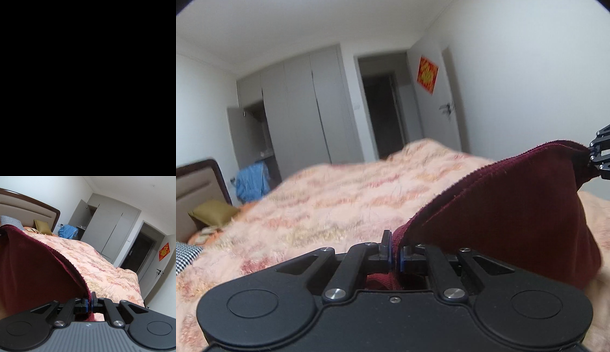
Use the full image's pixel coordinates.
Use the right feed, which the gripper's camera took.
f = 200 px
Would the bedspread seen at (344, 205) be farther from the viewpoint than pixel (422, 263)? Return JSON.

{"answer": true}

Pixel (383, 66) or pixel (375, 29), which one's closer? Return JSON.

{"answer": "pixel (375, 29)"}

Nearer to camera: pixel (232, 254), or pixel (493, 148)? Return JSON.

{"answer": "pixel (232, 254)"}

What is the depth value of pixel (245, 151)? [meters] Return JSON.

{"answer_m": 2.36}

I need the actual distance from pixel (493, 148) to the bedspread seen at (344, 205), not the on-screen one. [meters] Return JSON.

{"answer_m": 1.96}

